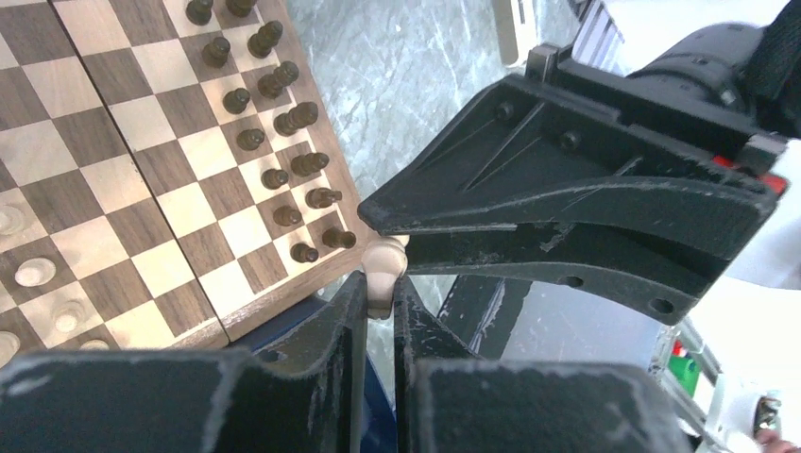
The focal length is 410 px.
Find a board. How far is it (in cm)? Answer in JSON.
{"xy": [137, 40], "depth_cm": 26.0}
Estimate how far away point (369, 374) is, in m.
0.040
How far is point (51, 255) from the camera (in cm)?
23.9
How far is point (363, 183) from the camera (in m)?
0.388
